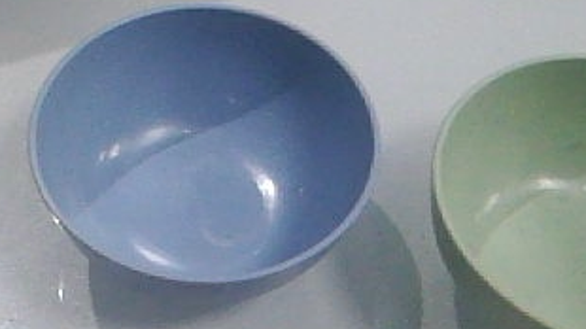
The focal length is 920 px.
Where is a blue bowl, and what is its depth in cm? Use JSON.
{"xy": [205, 137], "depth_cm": 41.8}
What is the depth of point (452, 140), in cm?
35.4
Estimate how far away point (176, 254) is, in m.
0.392
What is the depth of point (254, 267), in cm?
38.7
